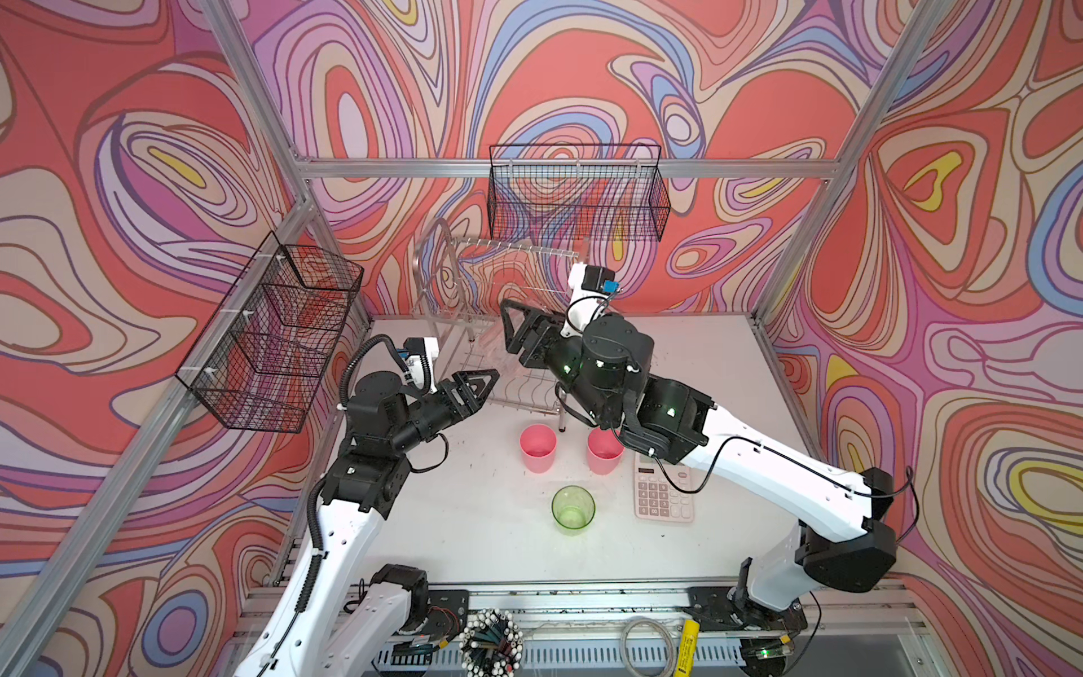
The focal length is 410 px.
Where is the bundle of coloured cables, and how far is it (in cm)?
(492, 635), 60.2 cm
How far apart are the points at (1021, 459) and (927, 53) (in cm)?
71.0
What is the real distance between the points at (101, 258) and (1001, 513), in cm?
128.8
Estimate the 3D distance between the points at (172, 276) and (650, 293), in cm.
106.5
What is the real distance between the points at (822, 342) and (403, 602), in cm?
105.0
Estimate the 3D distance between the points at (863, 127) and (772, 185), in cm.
18.8
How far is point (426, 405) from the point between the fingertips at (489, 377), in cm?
12.7
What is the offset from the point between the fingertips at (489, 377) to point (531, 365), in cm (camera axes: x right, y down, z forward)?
7.5, -2.4, -17.8
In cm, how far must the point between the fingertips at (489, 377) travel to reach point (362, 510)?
28.3
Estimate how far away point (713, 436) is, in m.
0.430
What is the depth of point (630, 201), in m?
1.041
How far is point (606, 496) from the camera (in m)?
0.897
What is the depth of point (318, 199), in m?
0.982
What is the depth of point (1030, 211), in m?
0.572
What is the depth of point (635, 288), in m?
1.221
